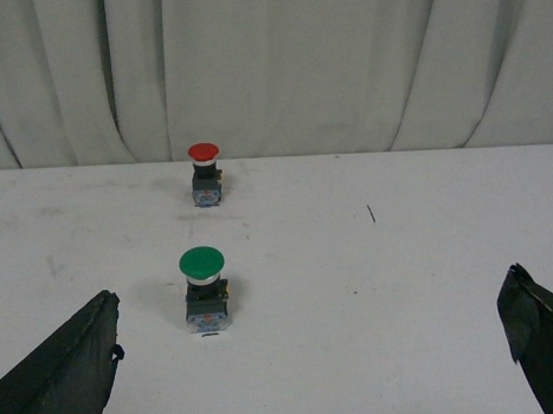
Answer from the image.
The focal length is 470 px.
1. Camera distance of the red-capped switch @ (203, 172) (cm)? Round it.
58
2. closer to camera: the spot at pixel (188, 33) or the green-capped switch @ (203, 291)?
green-capped switch @ (203, 291)
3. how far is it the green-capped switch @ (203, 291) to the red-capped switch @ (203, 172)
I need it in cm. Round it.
21
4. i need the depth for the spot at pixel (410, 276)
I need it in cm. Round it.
50
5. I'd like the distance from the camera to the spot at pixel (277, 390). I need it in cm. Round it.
39
